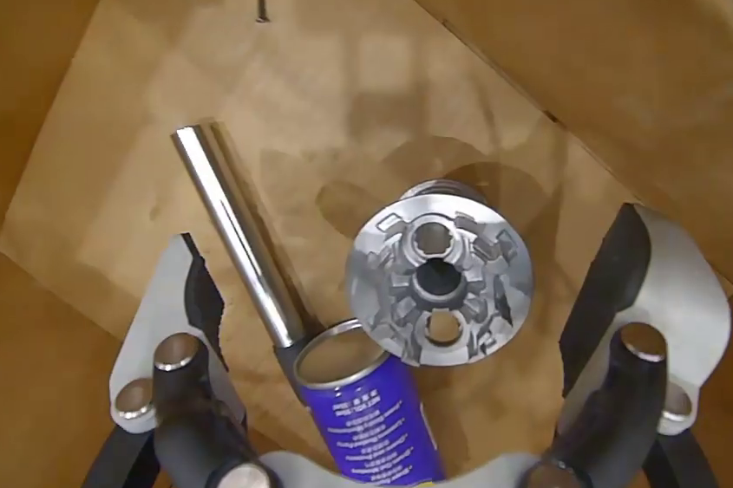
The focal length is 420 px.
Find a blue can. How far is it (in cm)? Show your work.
Position in the image: (360, 393)
Endpoints: (320, 431), (416, 391)
Apparent size = √((416 - 320)² + (431 - 391)²) = 104 px
Real size ≈ 4.1 cm
Distance from the camera = focal length · real size / apparent size = 420 · 4.1 / 104 = 16.6 cm
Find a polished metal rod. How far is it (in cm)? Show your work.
Position in the image: (202, 152)
Endpoints: (190, 126), (296, 345)
Apparent size = √((296 - 190)² + (345 - 126)²) = 243 px
Real size ≈ 10.5 cm
Distance from the camera = focal length · real size / apparent size = 420 · 10.5 / 243 = 18.1 cm
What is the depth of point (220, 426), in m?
0.070
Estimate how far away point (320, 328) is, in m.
0.200
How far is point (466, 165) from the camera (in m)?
0.176
